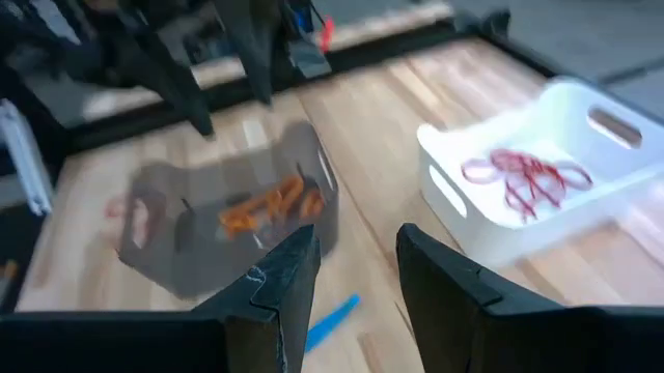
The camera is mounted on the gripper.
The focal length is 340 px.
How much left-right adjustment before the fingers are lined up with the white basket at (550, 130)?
24.7 centimeters right.
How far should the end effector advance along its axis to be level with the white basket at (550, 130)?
29.7 centimeters.
